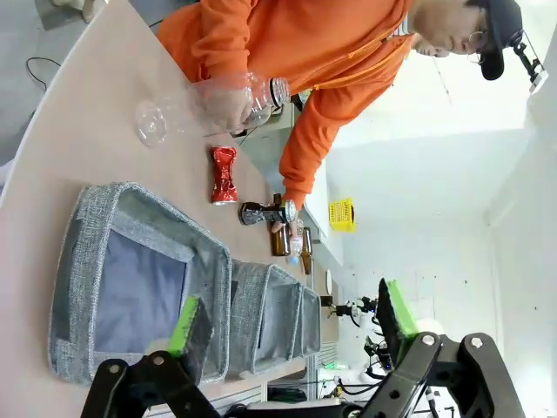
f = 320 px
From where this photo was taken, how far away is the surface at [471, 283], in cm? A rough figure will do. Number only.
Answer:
305
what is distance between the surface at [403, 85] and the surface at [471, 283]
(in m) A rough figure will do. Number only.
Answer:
2.32
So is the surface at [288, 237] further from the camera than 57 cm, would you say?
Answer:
Yes
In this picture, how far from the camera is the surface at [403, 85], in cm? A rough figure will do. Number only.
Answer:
214
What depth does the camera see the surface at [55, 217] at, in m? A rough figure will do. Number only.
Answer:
0.29
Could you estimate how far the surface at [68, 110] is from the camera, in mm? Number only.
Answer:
309
